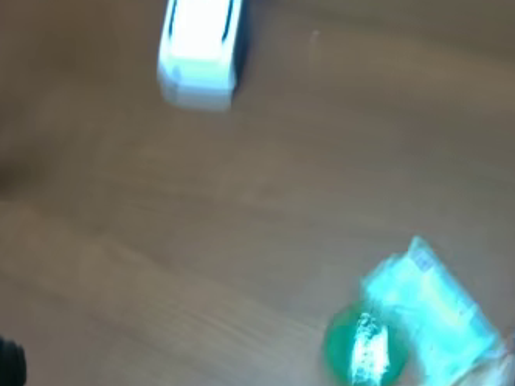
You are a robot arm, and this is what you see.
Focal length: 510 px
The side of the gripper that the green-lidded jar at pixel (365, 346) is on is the right.
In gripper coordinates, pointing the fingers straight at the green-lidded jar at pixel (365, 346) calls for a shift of 7 centimeters right and 21 centimeters down.
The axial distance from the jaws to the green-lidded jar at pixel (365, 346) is 23 centimeters.
